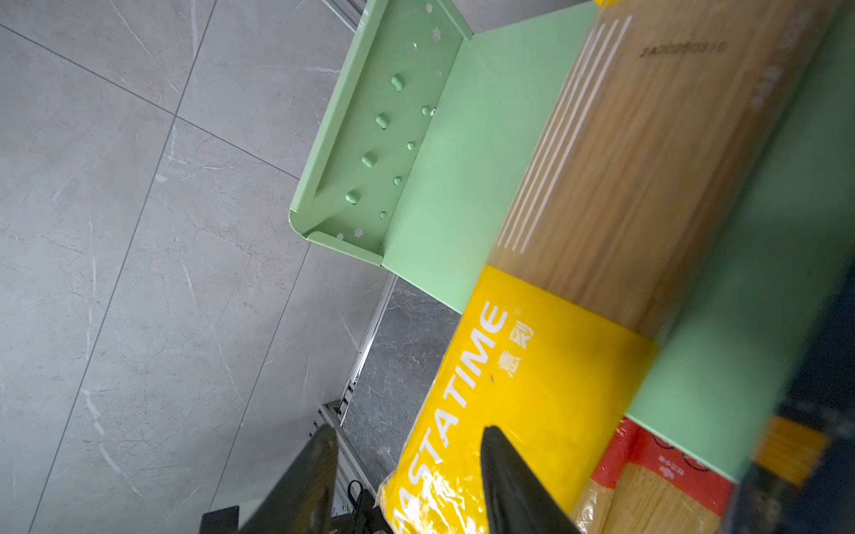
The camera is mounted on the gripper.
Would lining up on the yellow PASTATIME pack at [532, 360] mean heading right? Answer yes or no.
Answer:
yes
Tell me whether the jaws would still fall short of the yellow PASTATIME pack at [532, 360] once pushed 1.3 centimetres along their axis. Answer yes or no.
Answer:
yes
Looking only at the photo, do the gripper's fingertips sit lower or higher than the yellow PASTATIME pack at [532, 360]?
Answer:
lower
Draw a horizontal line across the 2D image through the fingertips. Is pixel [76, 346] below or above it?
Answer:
above
